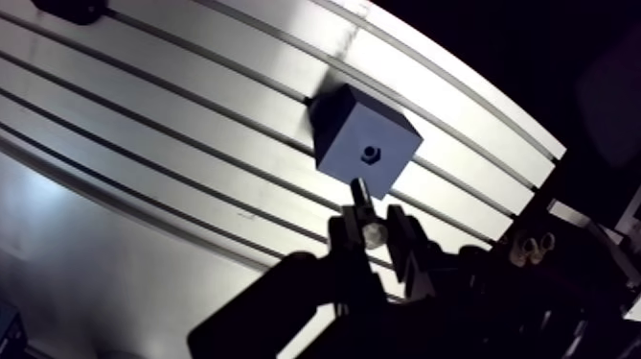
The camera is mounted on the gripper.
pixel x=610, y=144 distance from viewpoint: 0.949 meters
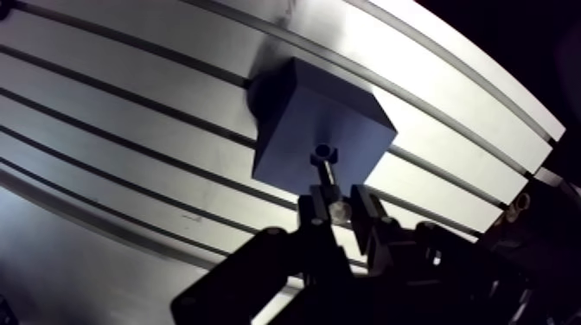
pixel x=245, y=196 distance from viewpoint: 0.328 meters
